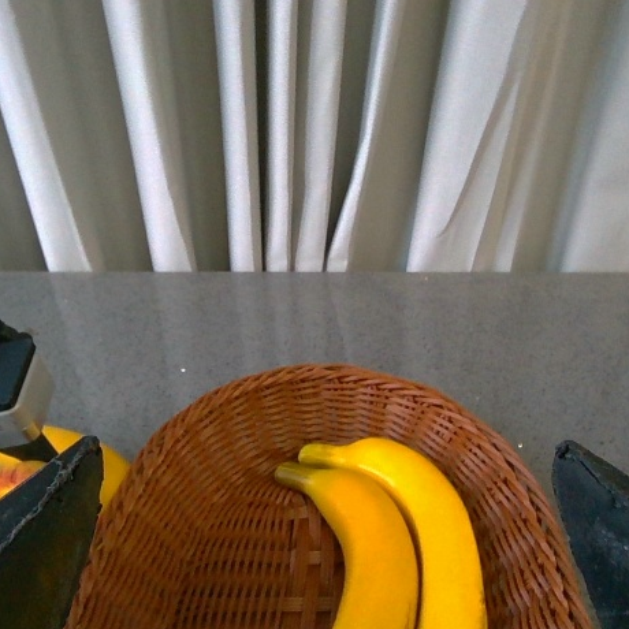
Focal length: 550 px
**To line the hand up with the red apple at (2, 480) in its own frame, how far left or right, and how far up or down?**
The in-plane displacement from the gripper axis to the red apple at (2, 480) amounts to 173 millimetres to the left and 163 millimetres down.

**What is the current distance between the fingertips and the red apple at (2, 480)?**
The separation between the fingertips and the red apple at (2, 480) measures 283 millimetres.

